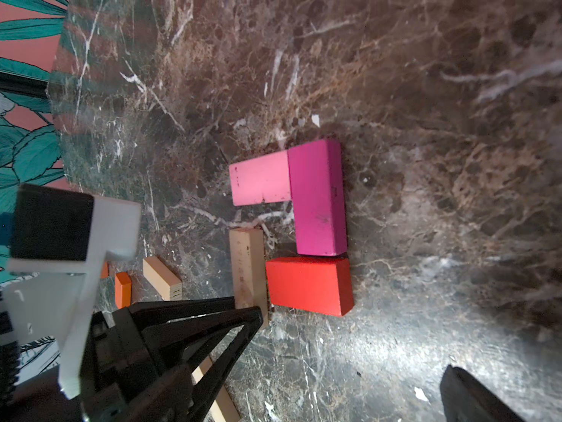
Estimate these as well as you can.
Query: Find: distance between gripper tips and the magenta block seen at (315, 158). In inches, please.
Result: 4.0 inches
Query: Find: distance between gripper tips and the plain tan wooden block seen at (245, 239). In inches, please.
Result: 4.7 inches
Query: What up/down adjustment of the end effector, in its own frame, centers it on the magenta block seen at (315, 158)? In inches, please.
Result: up by 2.3 inches
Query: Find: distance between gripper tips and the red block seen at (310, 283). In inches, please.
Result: 2.6 inches
